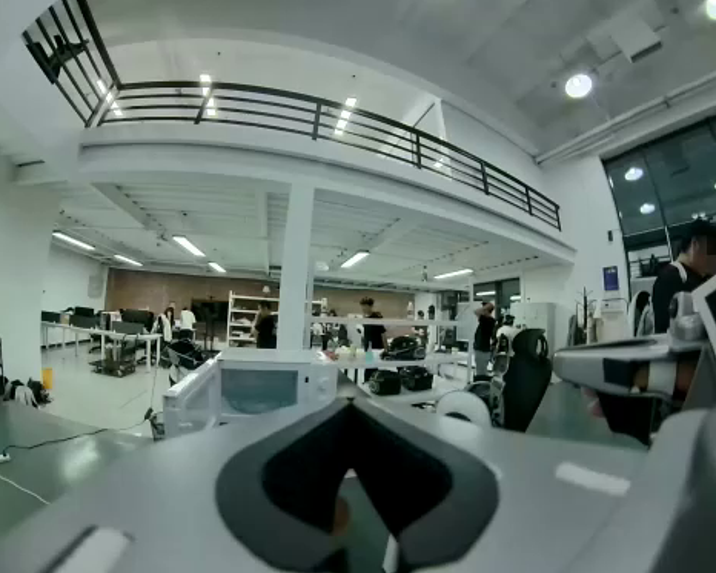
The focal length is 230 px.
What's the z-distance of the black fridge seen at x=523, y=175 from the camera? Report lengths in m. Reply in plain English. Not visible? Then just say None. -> None
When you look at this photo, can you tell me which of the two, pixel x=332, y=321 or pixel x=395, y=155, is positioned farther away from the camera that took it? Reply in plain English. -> Between pixel x=332, y=321 and pixel x=395, y=155, the more distant from the lens is pixel x=395, y=155.
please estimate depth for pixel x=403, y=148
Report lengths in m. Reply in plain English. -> Pixel x=403, y=148 has a depth from the camera of 2.62 metres.
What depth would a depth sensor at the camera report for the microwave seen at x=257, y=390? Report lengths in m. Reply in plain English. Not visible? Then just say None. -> From the lens, the microwave seen at x=257, y=390 is about 0.89 metres away.
